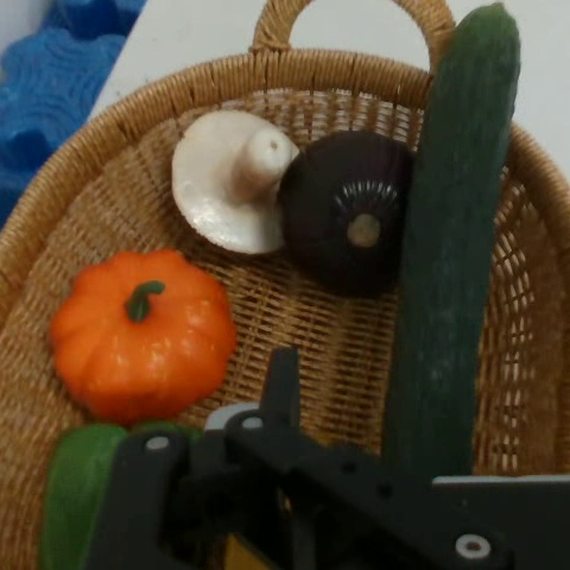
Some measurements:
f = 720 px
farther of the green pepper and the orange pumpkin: the orange pumpkin
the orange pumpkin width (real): 8.0 cm
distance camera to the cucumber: 29.4 cm
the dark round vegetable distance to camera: 32.8 cm
